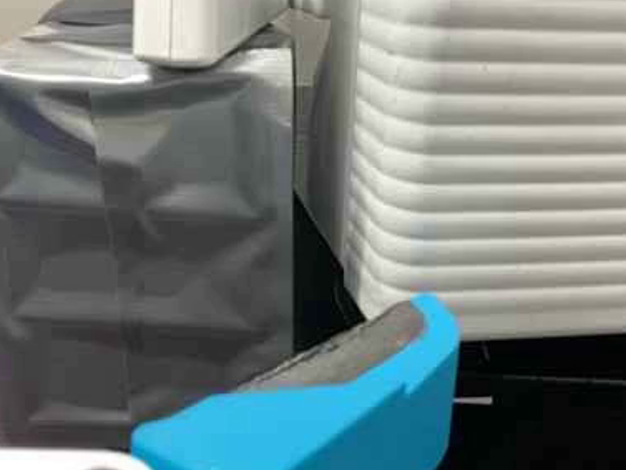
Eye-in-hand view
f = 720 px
(1) How far apart are the taped block near column 117, row 254 and the spot at column 53, row 409 in real space, point to point? Reply in plain English.
Solution: roughly 61 mm
(2) For this image, determine the depth of the spot at column 53, row 409. Reply in plain English.
Solution: Around 237 mm.
(3) Which one is farther, camera-wise: the spot at column 396, row 248 or the spot at column 205, row 364? Reply in plain English.
Solution: the spot at column 205, row 364
(4) How far is the taped block near column 117, row 254 from me, looking through this camera? Reply in plain English.
Solution: Depth: 213 mm.
(5) How far are the spot at column 107, row 274 and the spot at column 205, row 364 from each other? Reply in plain English.
Solution: ~41 mm
